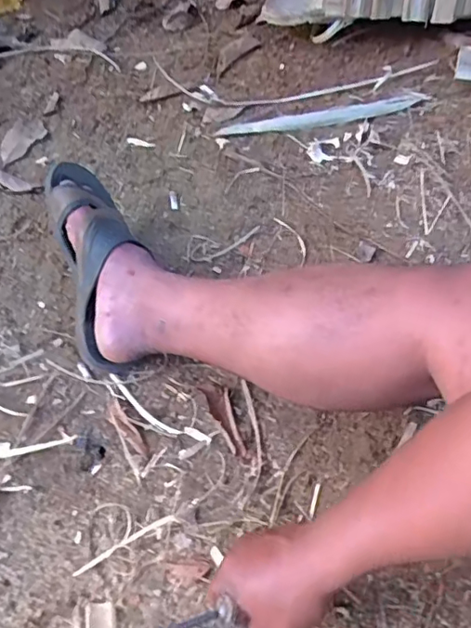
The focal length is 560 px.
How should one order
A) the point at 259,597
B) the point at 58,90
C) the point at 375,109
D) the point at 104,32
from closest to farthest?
the point at 259,597, the point at 375,109, the point at 58,90, the point at 104,32

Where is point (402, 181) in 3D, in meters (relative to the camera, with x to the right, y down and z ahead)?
(0.236, -0.187, 0.792)

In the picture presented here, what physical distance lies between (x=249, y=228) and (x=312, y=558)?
1.497ft

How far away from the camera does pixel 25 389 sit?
0.667m

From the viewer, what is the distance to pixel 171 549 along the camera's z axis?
22.25 inches

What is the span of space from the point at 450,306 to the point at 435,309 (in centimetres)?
1.2

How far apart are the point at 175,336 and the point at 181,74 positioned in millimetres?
549

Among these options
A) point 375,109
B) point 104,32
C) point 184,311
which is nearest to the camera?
point 184,311

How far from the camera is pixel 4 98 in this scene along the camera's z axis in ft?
3.031

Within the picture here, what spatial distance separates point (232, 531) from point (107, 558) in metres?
0.128

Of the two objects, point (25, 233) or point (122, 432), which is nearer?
point (122, 432)

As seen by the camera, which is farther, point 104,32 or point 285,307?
point 104,32

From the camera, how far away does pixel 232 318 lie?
0.546 m

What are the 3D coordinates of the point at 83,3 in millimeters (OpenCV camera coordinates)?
(-310, -632, 1129)

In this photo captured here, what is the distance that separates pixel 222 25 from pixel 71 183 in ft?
1.767

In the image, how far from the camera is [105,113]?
889 mm

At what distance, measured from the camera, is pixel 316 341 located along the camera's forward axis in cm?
48.2

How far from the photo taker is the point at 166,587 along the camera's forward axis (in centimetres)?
54.6

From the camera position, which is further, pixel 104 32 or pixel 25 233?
pixel 104 32

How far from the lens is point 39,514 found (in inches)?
23.31

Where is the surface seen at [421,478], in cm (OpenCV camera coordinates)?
(12.2, 10.8, 36.9)

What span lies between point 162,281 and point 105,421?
6.82 inches

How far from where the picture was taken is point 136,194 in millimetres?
804
